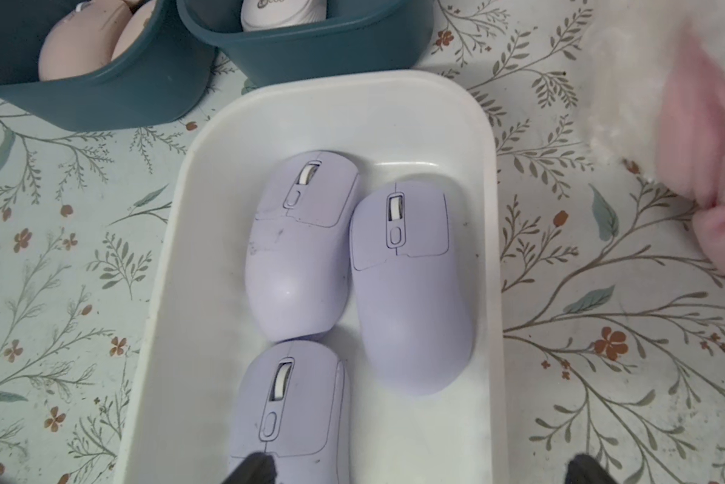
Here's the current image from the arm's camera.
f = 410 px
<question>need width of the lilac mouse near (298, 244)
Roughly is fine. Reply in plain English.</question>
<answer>5cm wide.</answer>
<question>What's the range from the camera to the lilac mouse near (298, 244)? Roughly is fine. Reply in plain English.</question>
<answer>22cm, roughly.</answer>
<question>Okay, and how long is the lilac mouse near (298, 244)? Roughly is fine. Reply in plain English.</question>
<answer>Probably 11cm.</answer>
